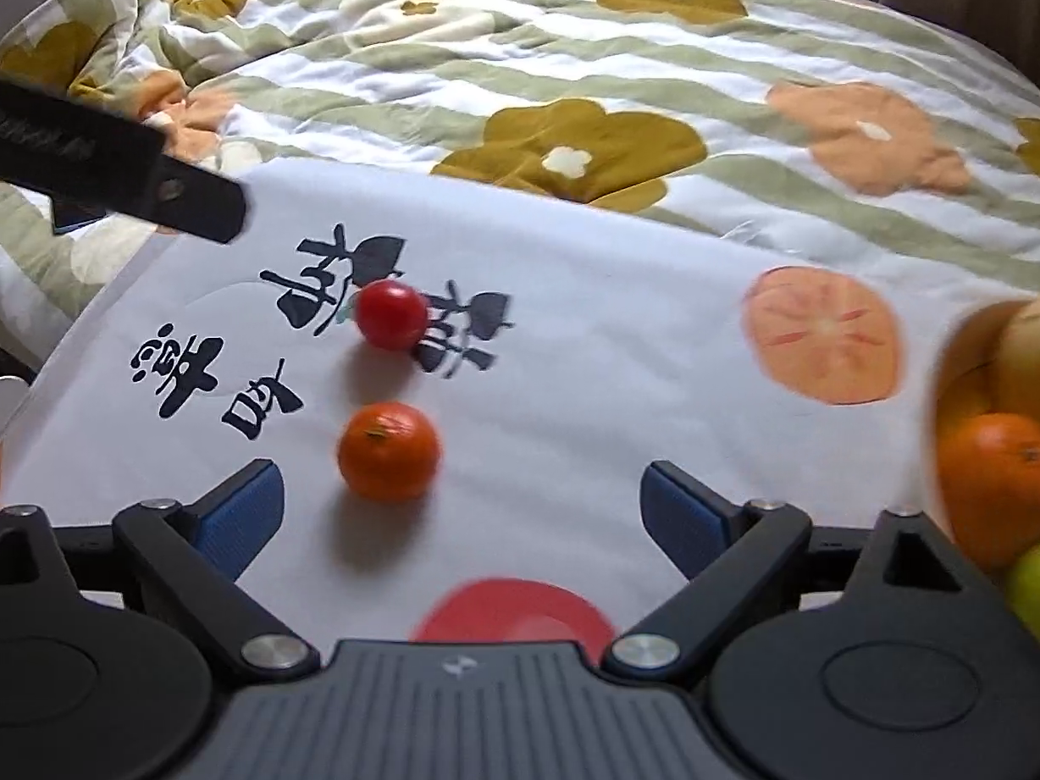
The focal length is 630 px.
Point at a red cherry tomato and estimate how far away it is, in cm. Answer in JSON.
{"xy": [390, 308], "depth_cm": 26.1}
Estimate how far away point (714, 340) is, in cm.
25.9
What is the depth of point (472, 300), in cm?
28.9
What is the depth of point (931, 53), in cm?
76.3
